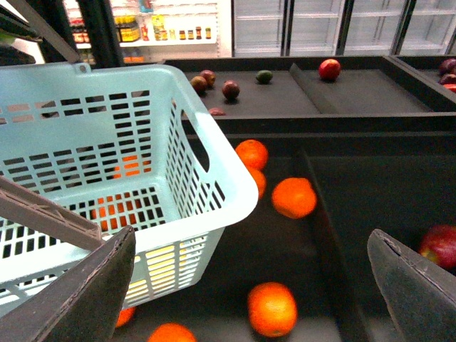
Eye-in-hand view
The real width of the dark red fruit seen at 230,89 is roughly 6.0 centimetres.
